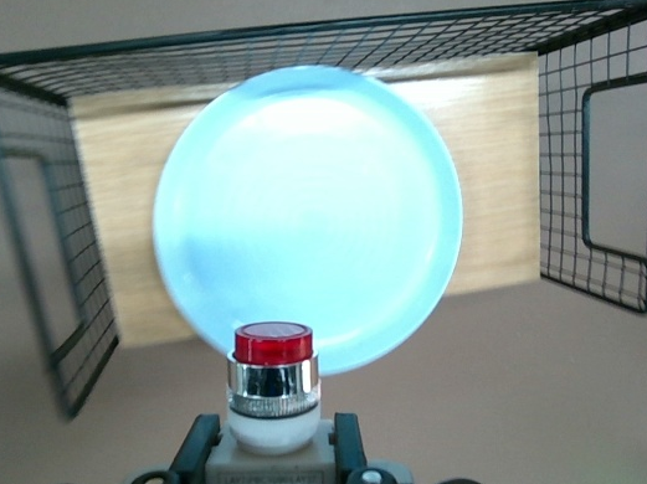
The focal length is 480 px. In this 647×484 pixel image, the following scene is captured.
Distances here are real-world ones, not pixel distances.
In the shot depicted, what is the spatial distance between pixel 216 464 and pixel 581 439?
58.3 centimetres

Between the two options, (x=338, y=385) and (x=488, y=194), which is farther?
(x=338, y=385)

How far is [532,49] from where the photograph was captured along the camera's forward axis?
0.30 meters

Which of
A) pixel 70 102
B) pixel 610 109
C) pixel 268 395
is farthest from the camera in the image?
pixel 610 109

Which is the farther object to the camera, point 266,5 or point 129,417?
point 129,417

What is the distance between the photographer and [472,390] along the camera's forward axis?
0.53 metres

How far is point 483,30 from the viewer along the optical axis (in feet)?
0.79

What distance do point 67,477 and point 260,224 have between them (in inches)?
14.93

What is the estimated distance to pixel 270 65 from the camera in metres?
0.26

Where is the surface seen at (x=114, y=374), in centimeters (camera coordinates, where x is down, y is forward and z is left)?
(13.0, 45.9, 20.5)

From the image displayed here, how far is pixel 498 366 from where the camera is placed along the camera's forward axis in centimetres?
53.4

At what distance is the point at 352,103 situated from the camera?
0.925 feet

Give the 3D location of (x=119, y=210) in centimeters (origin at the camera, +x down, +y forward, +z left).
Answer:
(-1.8, 27.2, 11.7)

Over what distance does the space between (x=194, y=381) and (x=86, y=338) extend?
19.4 centimetres

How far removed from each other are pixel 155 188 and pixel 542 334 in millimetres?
448

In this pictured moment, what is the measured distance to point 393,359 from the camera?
50.9 centimetres

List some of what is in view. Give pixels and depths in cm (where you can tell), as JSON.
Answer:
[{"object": "wooden board", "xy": [502, 180], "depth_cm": 31.5}, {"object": "wire basket", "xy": [620, 169]}, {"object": "red button", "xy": [273, 403], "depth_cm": 13.3}]

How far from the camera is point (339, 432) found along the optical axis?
0.470 ft
